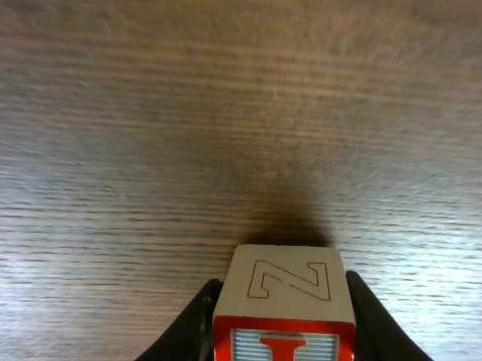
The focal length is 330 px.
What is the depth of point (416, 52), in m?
0.084
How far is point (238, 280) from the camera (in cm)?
8.0
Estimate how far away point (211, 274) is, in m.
0.102
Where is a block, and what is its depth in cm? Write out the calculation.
Location: (284, 312)
Endpoints: (217, 302), (350, 302)
Size in the image = 350 - 217 = 133 px
Actual size: about 3.0 cm
Distance from the camera = focal length * actual size / size in the image = 330 * 3.0 / 133 = 7.4 cm
